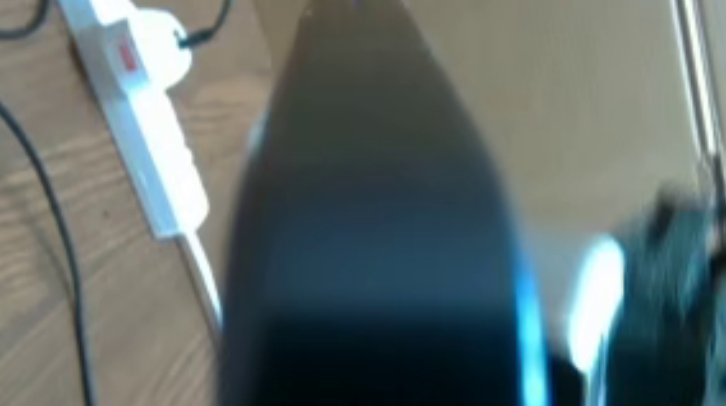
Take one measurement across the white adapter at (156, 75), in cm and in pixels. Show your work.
Real size ≈ 6.5 cm
Edges: (99, 98), (189, 62)
Size in the image = √((189 - 99)² + (98 - 62)²) = 97 px
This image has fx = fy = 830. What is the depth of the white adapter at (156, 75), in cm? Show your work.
Depth = focal length × real size / size in the image = 830 × 6.5 / 97 = 55.6 cm
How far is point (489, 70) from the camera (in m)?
0.906
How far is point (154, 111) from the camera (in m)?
0.579
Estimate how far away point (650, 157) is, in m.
0.915
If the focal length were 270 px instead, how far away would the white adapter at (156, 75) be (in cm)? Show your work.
Depth = focal length × real size / size in the image = 270 × 6.5 / 97 = 18.1 cm
